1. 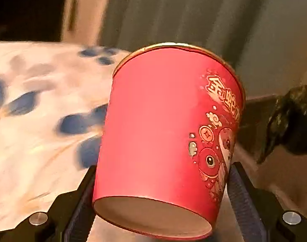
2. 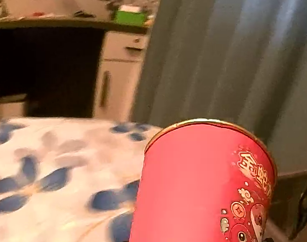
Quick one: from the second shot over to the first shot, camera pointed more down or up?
Down.
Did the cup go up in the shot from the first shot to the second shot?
No.
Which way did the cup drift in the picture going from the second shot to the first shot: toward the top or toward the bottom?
Toward the top.
